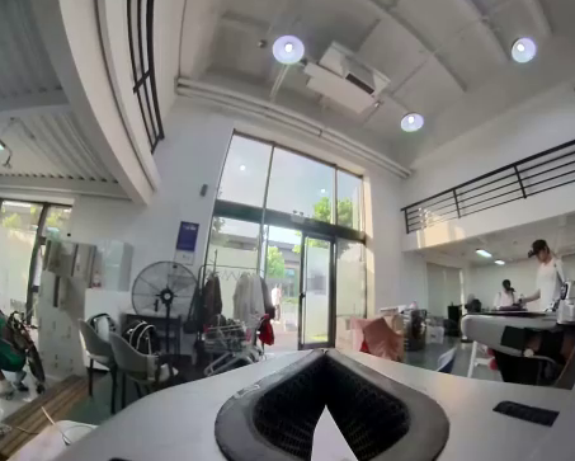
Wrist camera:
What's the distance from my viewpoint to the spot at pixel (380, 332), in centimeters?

Roughly 225.8 centimeters.

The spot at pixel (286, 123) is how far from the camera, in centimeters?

Roughly 408.7 centimeters.

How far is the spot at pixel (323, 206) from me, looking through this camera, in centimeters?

444.9 centimeters.

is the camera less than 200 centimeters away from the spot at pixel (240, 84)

No

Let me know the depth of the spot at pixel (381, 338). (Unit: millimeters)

Somewhere near 2239 millimeters.

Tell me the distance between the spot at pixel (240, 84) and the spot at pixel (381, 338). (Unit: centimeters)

Roughly 568.1 centimeters.

